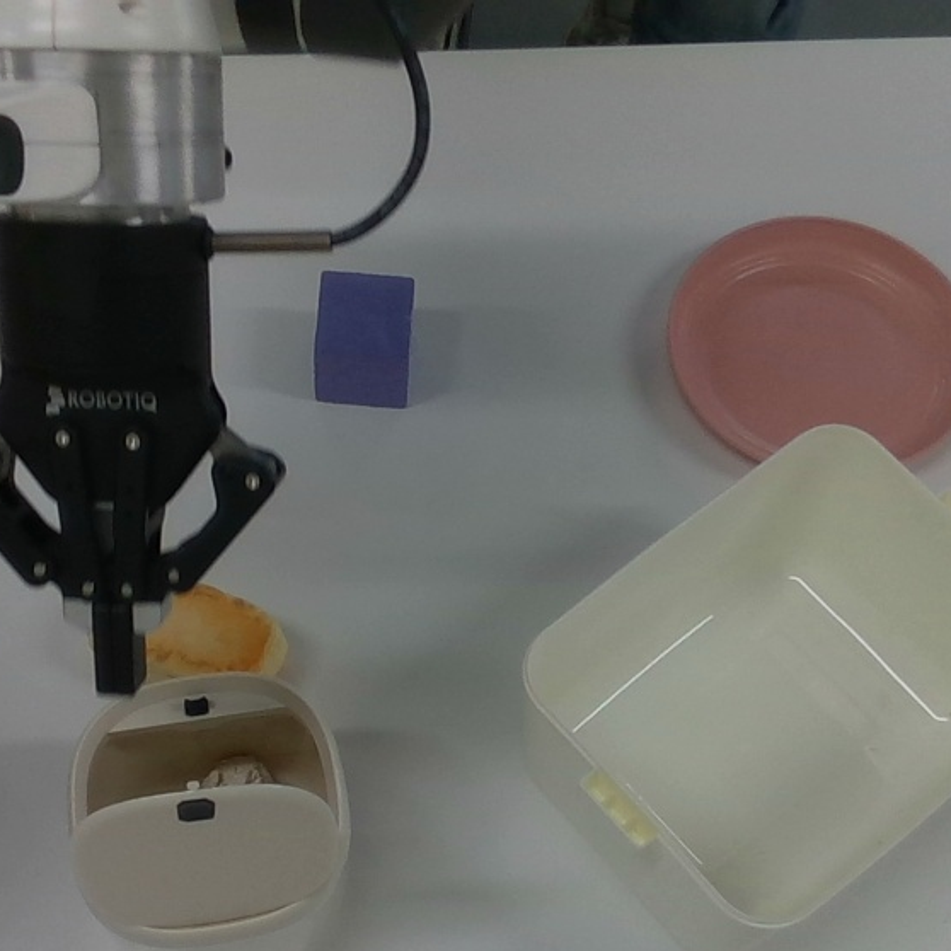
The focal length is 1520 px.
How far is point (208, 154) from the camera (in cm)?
50.9
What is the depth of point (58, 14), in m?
0.470
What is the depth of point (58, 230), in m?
0.549
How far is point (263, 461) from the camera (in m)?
0.552
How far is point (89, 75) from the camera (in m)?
0.475
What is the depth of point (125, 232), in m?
0.557
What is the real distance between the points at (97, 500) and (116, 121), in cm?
13.7
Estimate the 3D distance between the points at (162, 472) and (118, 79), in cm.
13.6
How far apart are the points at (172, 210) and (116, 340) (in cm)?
4.9
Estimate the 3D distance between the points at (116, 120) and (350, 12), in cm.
11.9
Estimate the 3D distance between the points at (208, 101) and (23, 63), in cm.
6.1
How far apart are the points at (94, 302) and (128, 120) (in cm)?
6.0
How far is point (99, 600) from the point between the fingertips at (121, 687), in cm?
3.8
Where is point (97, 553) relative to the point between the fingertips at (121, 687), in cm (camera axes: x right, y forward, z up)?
-0.3, -2.9, 5.1
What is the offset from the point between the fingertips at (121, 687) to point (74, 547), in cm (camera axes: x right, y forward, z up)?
-1.2, -3.0, 5.3
